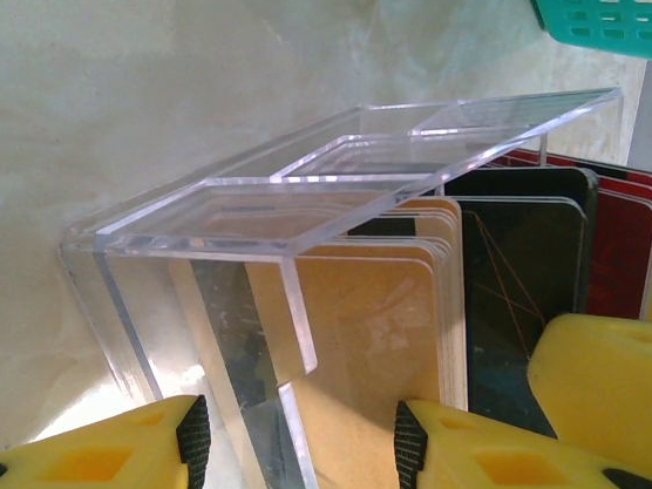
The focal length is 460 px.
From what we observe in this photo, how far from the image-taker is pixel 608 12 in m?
0.20

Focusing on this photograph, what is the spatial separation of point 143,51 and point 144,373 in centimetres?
7.0

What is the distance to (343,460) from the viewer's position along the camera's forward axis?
4.00 inches

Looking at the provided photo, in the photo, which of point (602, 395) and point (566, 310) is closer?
point (602, 395)

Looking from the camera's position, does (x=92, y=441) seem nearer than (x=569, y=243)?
Yes

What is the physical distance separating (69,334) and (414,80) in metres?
0.13

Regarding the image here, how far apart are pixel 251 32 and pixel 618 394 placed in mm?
103

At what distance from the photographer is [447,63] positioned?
17.5 cm

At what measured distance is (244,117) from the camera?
4.42 inches

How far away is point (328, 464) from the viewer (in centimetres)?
10.4

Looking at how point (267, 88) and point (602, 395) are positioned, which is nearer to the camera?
point (602, 395)

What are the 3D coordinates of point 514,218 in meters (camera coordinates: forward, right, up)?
(0.095, 0.038, 0.005)

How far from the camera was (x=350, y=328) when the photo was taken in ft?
0.28

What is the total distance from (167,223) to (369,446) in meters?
0.06

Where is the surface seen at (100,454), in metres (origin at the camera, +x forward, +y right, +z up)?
(0.068, -0.035, -0.032)

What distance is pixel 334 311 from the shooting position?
0.285 ft

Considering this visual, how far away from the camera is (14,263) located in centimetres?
8.0

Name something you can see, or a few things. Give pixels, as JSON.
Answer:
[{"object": "clear box", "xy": [225, 202]}]
